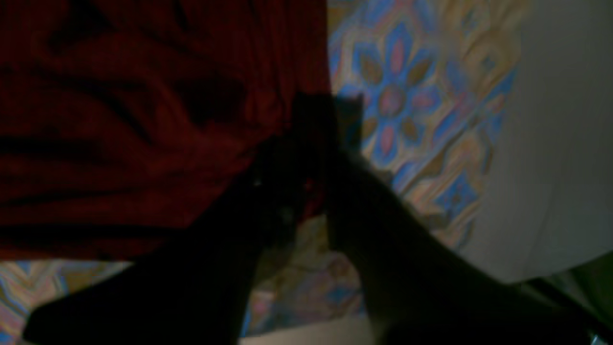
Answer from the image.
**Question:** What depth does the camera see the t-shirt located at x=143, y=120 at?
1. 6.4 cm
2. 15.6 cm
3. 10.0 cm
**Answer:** 3

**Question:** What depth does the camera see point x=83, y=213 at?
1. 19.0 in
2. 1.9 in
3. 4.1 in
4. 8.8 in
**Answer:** 3

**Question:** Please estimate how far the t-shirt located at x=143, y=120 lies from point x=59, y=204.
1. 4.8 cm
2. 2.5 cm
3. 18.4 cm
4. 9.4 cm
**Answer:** 1

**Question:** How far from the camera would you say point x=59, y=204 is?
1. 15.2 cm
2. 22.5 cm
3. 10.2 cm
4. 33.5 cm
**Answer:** 3

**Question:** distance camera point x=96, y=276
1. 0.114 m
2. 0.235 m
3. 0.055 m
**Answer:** 1

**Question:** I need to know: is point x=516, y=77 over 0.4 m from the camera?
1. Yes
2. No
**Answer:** 2

